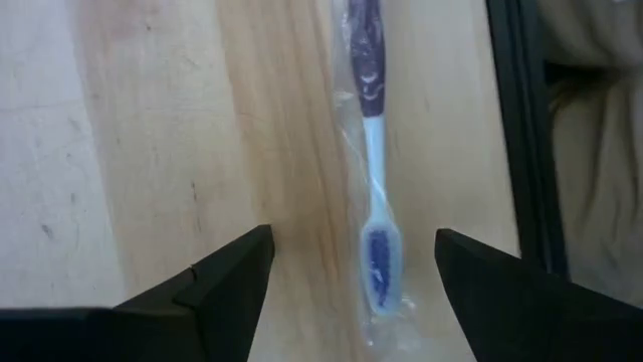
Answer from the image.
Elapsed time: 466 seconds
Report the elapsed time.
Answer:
466 seconds
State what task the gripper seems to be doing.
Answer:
The gripper seems to be reaching to pick up the wrapped item on the wooden surface.
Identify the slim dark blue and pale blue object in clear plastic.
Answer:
It looks like a toothbrush in a clear wrapper.
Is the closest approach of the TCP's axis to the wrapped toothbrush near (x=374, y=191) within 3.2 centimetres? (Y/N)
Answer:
Y
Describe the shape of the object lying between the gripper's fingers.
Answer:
Long and thin, with an oval end
